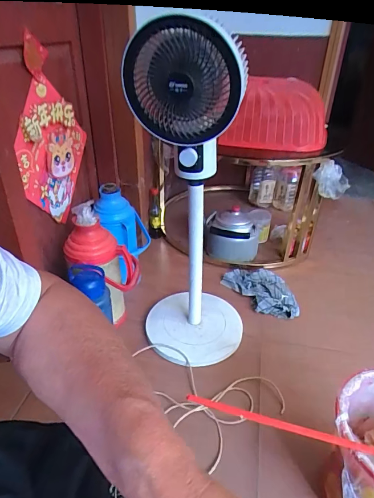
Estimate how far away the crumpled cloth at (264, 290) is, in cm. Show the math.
Endpoints: (236, 268), (297, 317)
True size ≈ 27.9 cm
Size in pixels = √((297 − 236)² + (317 − 268)²) = 78 px
Focal length ≈ 350 px
Depth = focal length × true size / size in pixels = 350 × 27.9 / 78 = 125.2 cm
